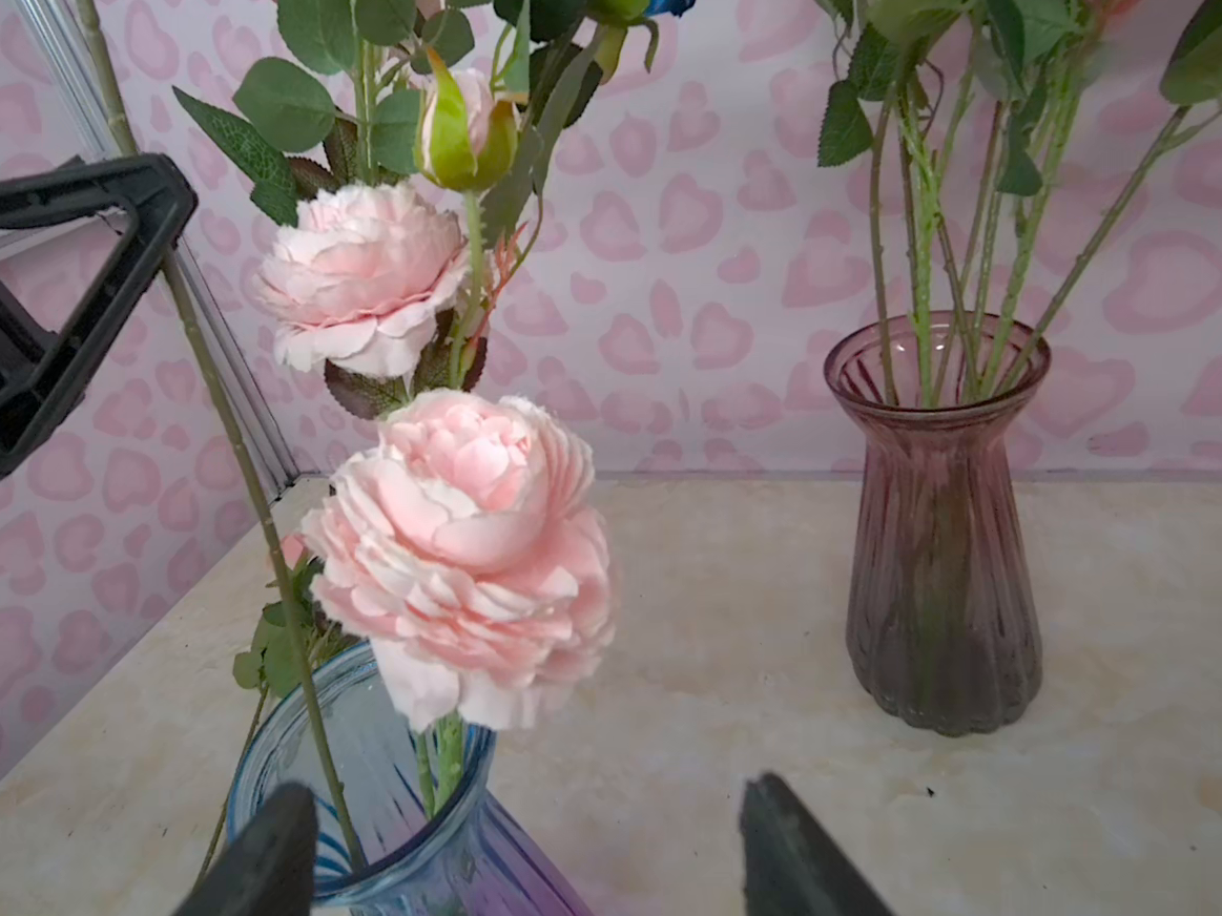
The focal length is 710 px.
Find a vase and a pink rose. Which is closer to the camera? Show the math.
Vase: pixel (938, 619), depth ~ 38.3 cm
Pink rose: pixel (455, 532), depth ~ 14.7 cm
Comparison: 14.7 < 38.3
Closer: pink rose
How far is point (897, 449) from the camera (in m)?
0.346
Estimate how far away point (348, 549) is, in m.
0.160
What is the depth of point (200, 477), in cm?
92.1
